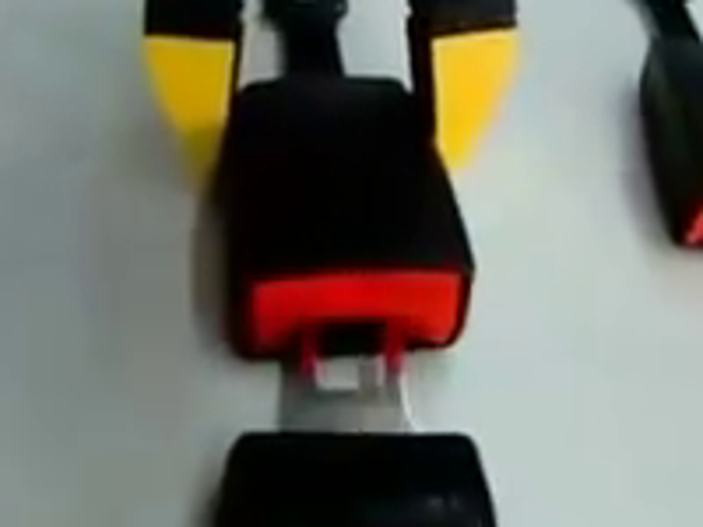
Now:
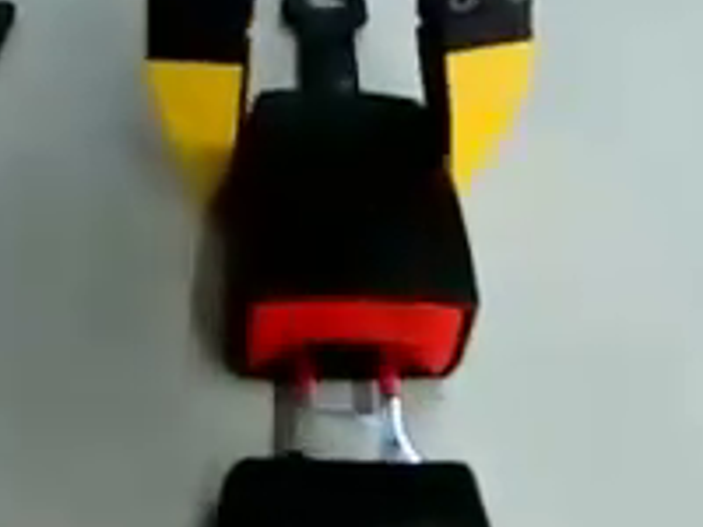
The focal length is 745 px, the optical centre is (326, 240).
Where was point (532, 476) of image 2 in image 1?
out of view
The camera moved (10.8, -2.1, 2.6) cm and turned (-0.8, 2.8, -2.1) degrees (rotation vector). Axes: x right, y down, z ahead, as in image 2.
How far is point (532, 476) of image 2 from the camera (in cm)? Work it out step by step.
Match in image 1: out of view, so can't triangulate
Estimated depth ≈ 15.4 cm
